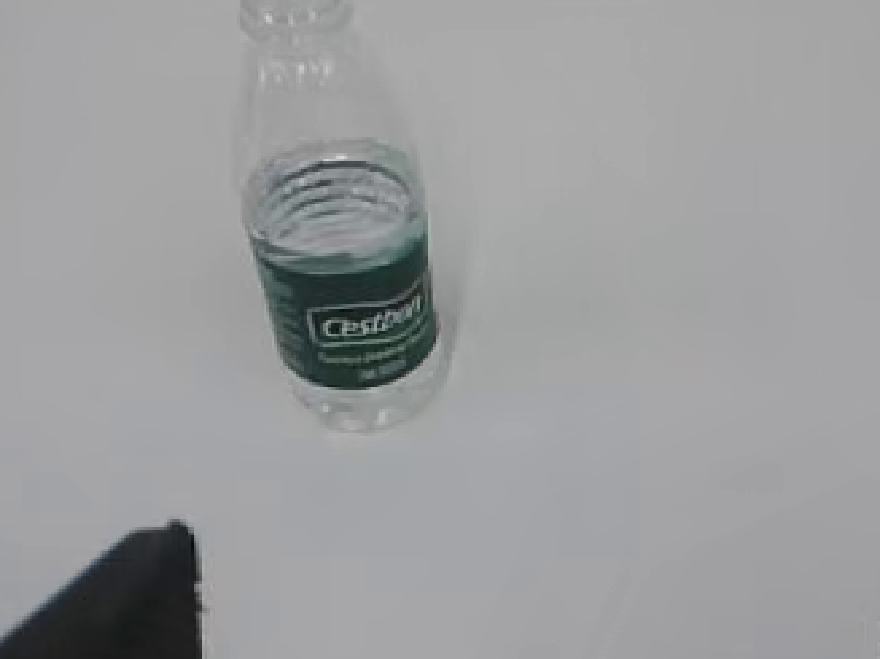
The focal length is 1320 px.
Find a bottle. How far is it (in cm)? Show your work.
Pixel: (326, 160)
Endpoints: (239, 201), (419, 170)
Size in pixels = √((419 - 239)² + (201 - 170)²) = 183 px
Real size ≈ 5.7 cm
Distance = focal length × real size / size in pixels = 1320 × 5.7 / 183 = 41.1 cm
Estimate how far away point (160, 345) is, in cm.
50.8
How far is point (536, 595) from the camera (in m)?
0.423
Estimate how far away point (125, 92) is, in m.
0.630
